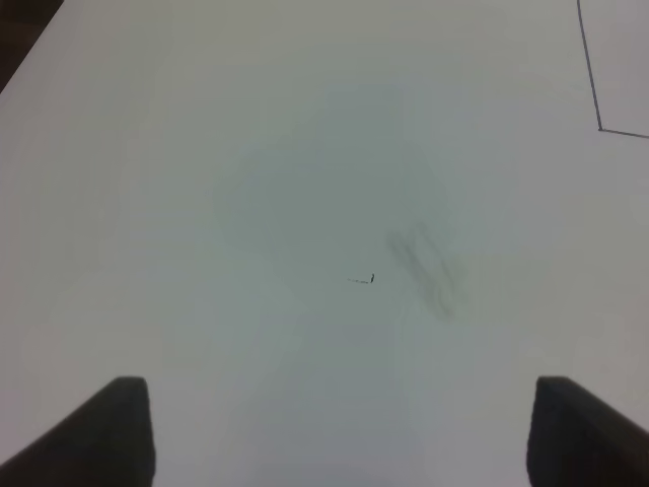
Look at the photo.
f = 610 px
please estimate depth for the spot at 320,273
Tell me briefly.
It's about 40.2 cm away.
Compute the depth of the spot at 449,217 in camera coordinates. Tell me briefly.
Around 43.3 cm.
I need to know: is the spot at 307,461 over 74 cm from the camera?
no
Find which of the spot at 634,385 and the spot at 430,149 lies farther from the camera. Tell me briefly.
The spot at 430,149 lies farther out.
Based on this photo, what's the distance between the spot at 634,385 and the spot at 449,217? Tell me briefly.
~15.4 cm
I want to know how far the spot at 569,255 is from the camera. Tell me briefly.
42.2 cm, roughly.
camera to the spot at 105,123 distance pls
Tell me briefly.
I'd estimate 46.4 cm.
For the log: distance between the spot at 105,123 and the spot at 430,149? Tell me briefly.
~24.4 cm
